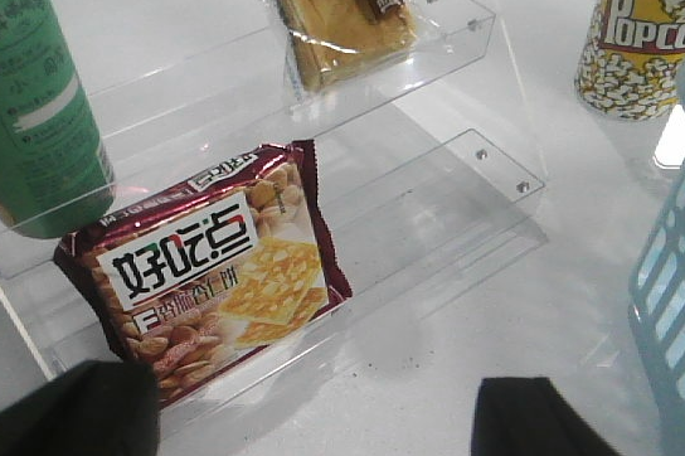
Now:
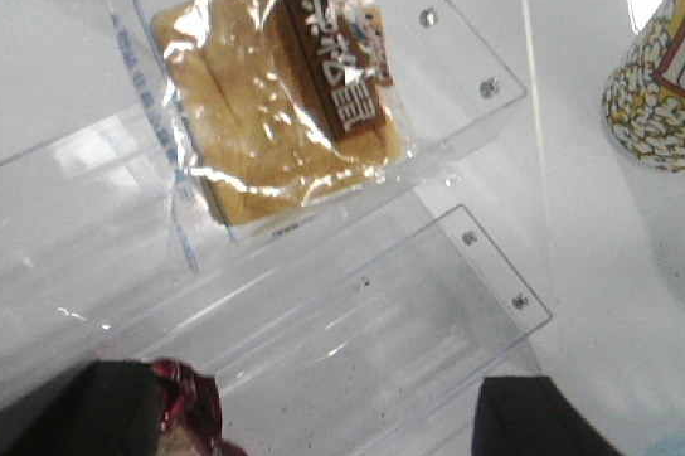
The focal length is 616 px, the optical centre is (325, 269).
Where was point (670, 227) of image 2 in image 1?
[638, 151]
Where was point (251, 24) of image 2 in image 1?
out of view
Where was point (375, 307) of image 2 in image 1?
[419, 207]
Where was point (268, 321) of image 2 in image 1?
[342, 217]
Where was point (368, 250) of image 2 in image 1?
[410, 175]
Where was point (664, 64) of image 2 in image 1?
[603, 33]
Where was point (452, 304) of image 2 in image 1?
[476, 203]
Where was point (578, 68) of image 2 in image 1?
[554, 69]
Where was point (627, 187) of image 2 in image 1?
[601, 131]
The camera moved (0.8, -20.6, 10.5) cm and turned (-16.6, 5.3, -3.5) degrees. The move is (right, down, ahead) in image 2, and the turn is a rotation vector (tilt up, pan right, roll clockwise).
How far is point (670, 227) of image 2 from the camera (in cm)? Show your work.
In image 1: (638, 151)
Lens distortion: small
With the camera's turn undone = (638, 151) rotated by (16.6, -5.3, 3.5) degrees = (608, -21)
Disparity in y = -21 - 227 = -248 px
Pixels from centre = -21 - 269 = -290 px
Depth = (focal length × move down - pixels from centre × move ahead) / disparity = (616 × (-20.6) - (-290) × 10.5) / (-248) = (-12689.6 - (-3045)) / (-248) = -9644.6 / (-248) = 38.9 cm
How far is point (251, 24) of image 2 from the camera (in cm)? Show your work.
In image 1: out of view, so can't triangulate
Depth by eye ≈ 20.4 cm
